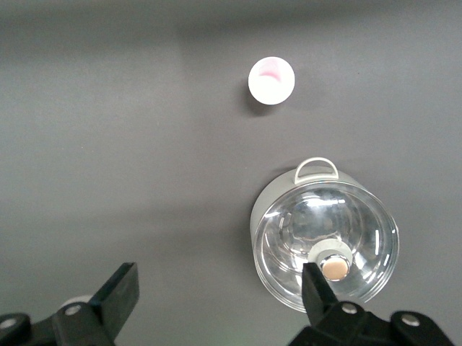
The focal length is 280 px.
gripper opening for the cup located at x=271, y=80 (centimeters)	7.9
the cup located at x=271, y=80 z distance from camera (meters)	0.538
